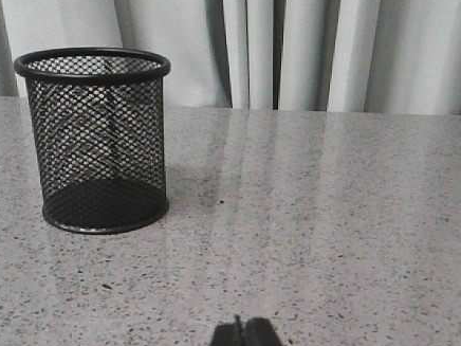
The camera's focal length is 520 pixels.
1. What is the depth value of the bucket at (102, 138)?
About 29 cm.
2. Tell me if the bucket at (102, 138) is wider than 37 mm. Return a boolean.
true
